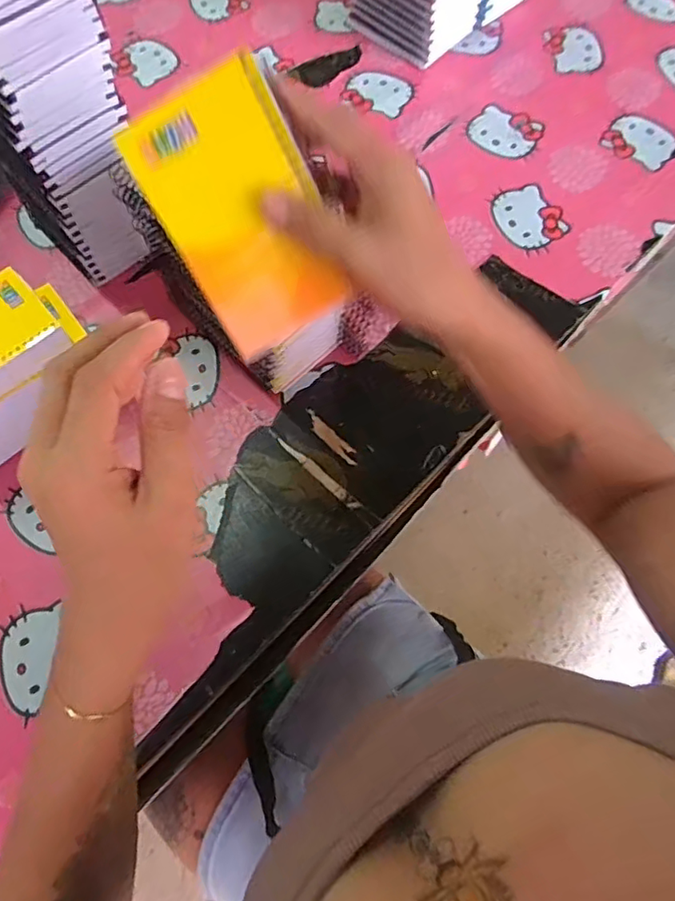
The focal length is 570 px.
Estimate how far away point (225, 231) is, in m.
0.300
